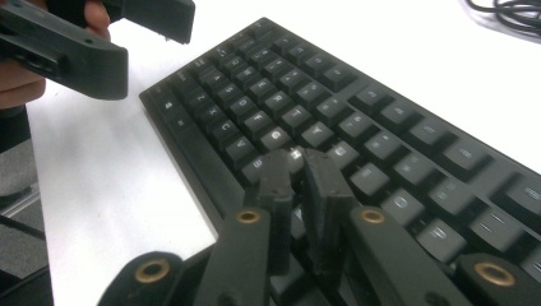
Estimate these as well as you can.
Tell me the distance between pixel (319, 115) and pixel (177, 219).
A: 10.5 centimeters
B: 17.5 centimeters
A: 10.5 centimeters
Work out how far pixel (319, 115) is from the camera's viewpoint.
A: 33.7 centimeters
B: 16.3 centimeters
B: 16.3 centimeters
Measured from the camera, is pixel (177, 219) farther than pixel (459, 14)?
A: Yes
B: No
B: No
